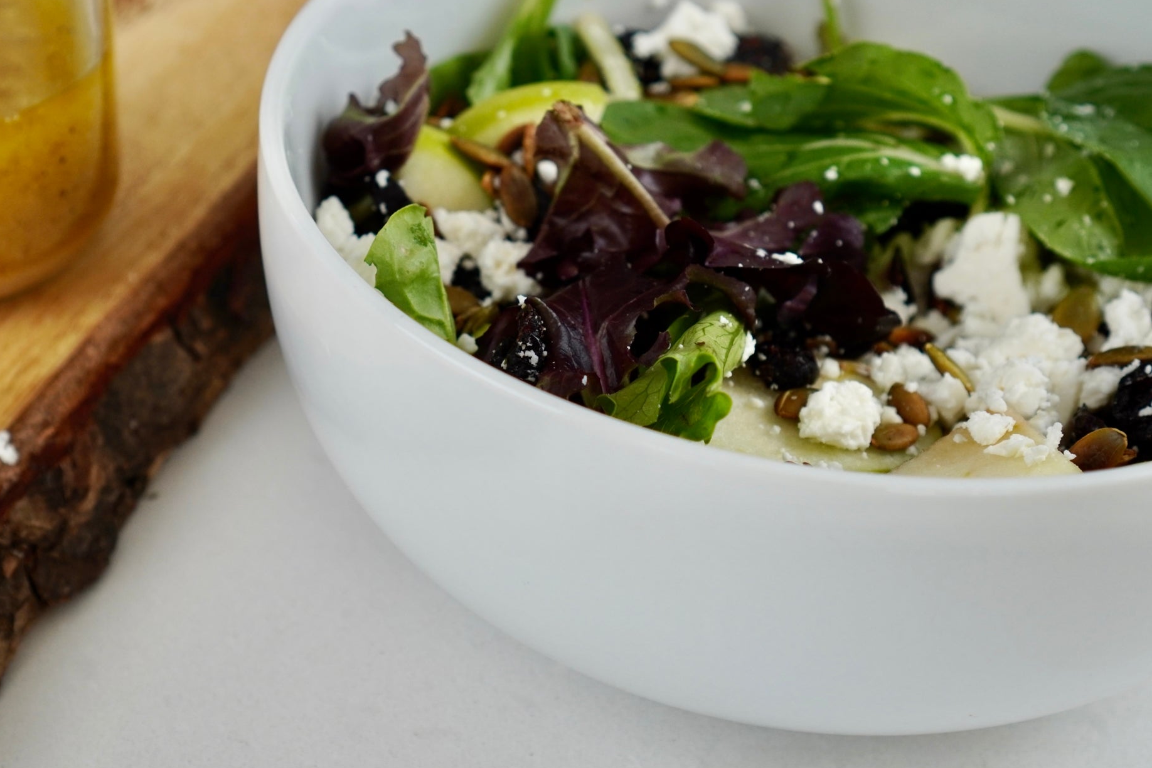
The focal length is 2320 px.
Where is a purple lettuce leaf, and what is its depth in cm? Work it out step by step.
Location: (379, 122)
Edges: (333, 188), (425, 53)
Apparent span = sqrt((425 - 333)**2 + (188 - 53)**2) = 163 px
Real span ~ 2.7 cm
Distance = focal length * real span / apparent span = 2320 * 2.7 / 163 = 38.4 cm
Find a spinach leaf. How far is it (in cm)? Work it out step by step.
Location: (858, 165)
Edges: (723, 140), (987, 185)
Apparent span = sqrt((987 - 723)**2 + (185 - 140)**2) = 268 px
Real span ~ 4.5 cm
Distance = focal length * real span / apparent span = 2320 * 4.5 / 268 = 39.0 cm
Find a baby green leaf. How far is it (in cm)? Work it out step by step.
Location: (901, 95)
Edges: (805, 66), (996, 124)
Apparent span = sqrt((996 - 805)**2 + (124 - 66)**2) = 200 px
Real span ~ 3.4 cm
Distance = focal length * real span / apparent span = 2320 * 3.4 / 200 = 39.4 cm
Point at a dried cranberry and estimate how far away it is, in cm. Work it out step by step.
Location: (1149, 408)
Edges: (1149, 361), (1151, 456)
Apparent span = sqrt((1151 - 1149)**2 + (456 - 361)**2) = 95 px
Real span ~ 1.4 cm
Distance = focal length * real span / apparent span = 2320 * 1.4 / 95 = 34.2 cm
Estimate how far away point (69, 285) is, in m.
0.404
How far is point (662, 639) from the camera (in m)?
0.322
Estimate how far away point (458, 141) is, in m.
0.390
